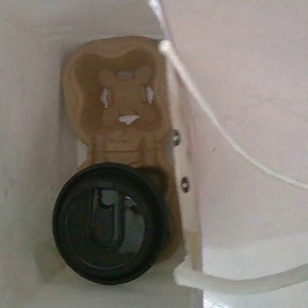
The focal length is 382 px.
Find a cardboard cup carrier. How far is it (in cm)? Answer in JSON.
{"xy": [121, 99], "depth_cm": 40.4}
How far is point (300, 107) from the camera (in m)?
0.38
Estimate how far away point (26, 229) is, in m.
0.30
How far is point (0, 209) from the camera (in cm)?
27.0
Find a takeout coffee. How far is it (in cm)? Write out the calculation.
Position in the image: (112, 222)
Edges: (111, 162), (111, 284)
Size in the image = 284 - 162 = 122 px
Physical size ~ 8.7 cm
Distance = focal length * physical size / size in the image = 382 * 8.7 / 122 = 27.2 cm
